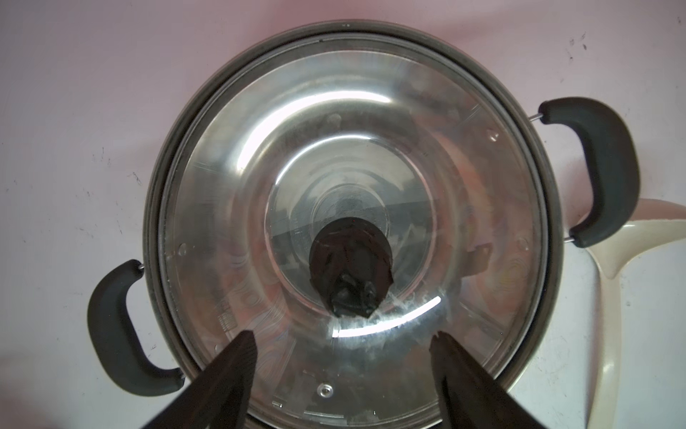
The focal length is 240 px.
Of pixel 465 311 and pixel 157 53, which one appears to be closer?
pixel 465 311

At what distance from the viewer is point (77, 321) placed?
28.2 cm

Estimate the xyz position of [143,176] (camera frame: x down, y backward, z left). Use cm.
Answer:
(-3.6, -26.6, 22.3)

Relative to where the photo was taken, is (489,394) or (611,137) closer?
(489,394)

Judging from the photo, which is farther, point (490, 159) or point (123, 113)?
point (123, 113)

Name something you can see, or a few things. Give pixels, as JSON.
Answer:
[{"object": "lid", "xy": [259, 167]}, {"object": "black knob", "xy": [351, 267]}]

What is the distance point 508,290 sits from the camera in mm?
177

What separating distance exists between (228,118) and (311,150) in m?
0.093

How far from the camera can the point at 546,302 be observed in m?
0.155

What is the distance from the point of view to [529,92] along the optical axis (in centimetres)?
25.5

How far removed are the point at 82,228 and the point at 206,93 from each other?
0.260 meters

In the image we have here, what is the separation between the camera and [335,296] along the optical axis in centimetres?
10.6

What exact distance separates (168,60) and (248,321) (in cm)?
26.7

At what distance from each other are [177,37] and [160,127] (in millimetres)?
91

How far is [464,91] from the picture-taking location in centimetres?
15.4

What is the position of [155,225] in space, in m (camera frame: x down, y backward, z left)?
(0.009, -0.154, 0.121)

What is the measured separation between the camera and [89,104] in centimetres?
26.1

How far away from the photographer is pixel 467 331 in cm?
19.5
